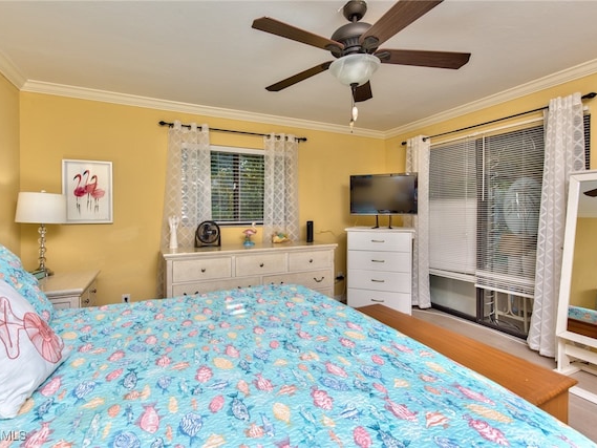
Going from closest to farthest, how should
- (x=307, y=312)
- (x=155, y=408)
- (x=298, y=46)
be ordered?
(x=155, y=408), (x=307, y=312), (x=298, y=46)

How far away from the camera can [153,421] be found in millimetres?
807

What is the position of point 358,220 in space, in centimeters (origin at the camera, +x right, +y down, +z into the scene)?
(88, -5, 435)

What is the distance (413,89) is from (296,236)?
2077 millimetres

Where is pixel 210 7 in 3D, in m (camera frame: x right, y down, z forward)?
(-0.52, -1.26, 1.69)

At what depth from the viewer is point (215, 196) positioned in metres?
3.39

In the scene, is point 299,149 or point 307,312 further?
point 299,149

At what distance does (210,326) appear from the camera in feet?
4.90

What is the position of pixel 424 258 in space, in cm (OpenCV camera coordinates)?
(161, 45, 381)

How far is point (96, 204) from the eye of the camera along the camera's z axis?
2833 millimetres

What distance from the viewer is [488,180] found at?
3.25 m

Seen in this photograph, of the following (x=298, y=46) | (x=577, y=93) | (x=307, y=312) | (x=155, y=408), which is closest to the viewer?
(x=155, y=408)

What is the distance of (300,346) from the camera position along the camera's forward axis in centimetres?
129

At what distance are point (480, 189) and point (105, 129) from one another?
4.02 m

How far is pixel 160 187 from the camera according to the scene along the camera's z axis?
3.12 m

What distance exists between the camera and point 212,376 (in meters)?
1.04

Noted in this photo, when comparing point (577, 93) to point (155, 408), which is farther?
point (577, 93)

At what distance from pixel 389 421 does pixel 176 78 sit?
287cm

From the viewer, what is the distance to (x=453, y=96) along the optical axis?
3.11 metres

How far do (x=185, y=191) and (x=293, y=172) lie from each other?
52.7 inches

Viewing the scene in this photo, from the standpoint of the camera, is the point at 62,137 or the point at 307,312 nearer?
the point at 307,312

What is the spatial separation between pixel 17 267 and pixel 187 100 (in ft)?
7.38

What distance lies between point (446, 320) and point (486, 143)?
2.07 m
